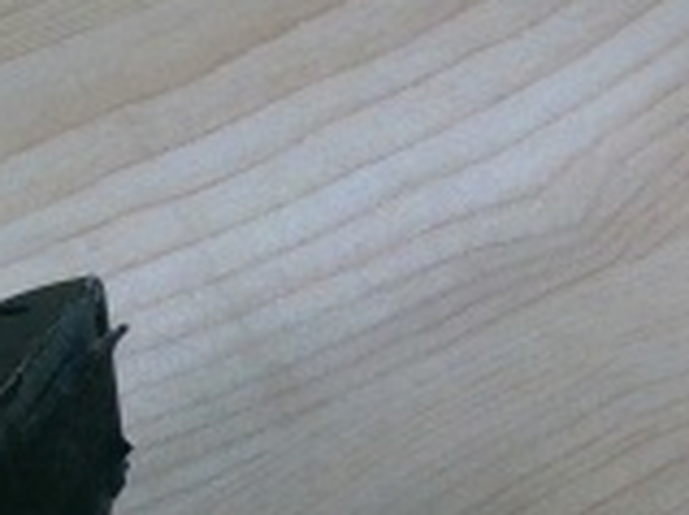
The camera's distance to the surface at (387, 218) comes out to 6.3 inches.
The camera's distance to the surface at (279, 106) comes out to 6.8 inches.
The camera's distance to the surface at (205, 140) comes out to 6.6 inches.
